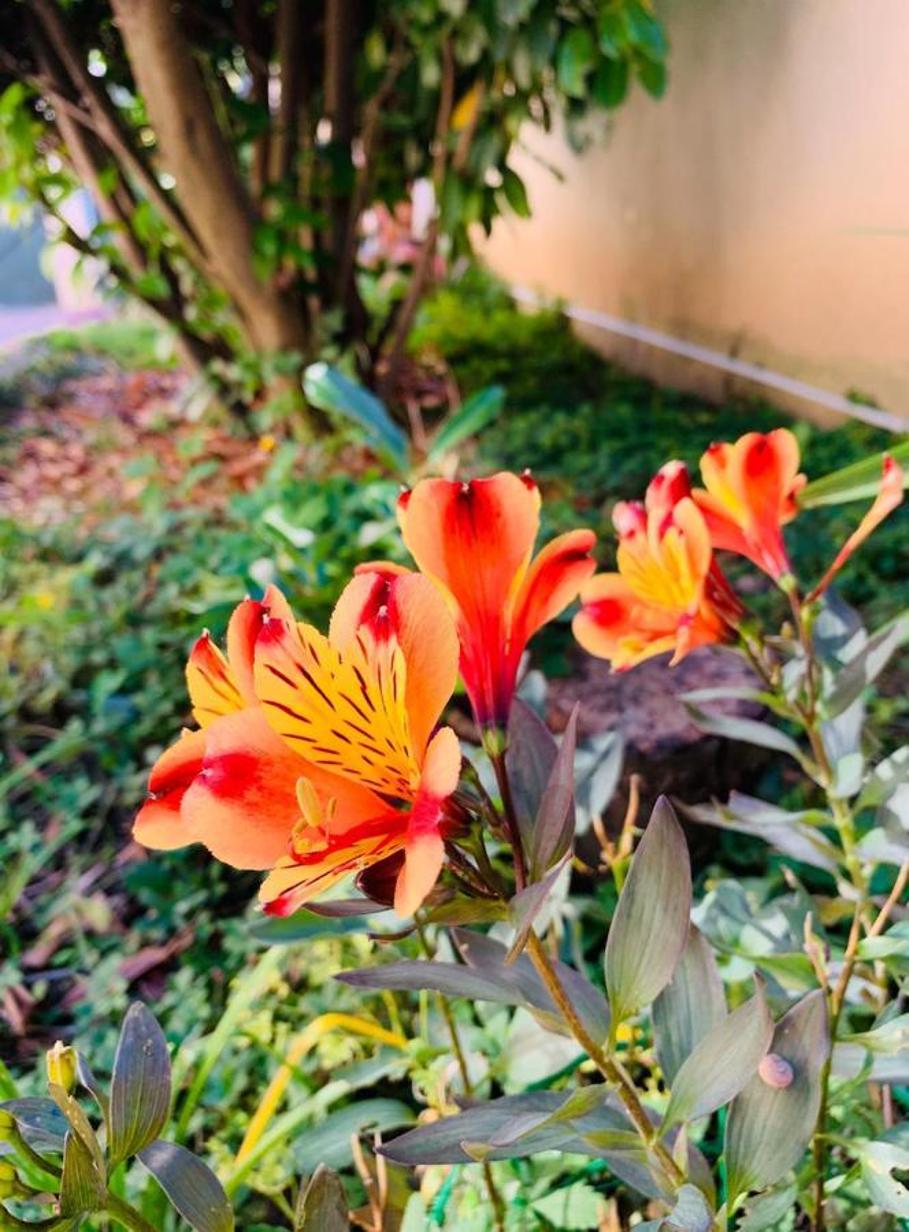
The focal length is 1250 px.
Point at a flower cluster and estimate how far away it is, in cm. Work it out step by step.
Pixel: (364, 704)
Edge pixels: (221, 856), (537, 490)
Size in pixels = √((537 - 221)² + (856 - 490)²) = 484 px
Real size ≈ 8.7 cm
Distance = focal length × real size / size in pixels = 1250 × 8.7 / 484 = 22.5 cm
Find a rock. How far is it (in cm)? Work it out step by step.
Pixel: (661, 726)
Edge pixels: (549, 685), (763, 761)
Size in pixels = √((763 - 549)² + (761 - 685)²) = 227 px
Real size ≈ 10.8 cm
Distance = focal length × real size / size in pixels = 1250 × 10.8 / 227 = 59.5 cm
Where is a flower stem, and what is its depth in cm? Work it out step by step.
Pixel: (601, 1061)
Edge pixels: (527, 938), (681, 1184)
Size in pixels = √((681 - 527)² + (1184 - 938)²) = 290 px
Real size ≈ 6.1 cm
Distance = focal length × real size / size in pixels = 1250 × 6.1 / 290 = 26.3 cm
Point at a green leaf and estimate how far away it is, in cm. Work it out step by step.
Pixel: (505, 1127)
Edge pixels: (379, 1149), (623, 1113)
Size in pixels = √((623 - 379)² + (1149 - 1113)²) = 247 px
Real size ≈ 5.4 cm
Distance = focal length × real size / size in pixels = 1250 × 5.4 / 247 = 27.3 cm
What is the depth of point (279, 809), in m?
0.228
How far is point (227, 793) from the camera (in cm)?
22.2
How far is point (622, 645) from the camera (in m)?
0.335
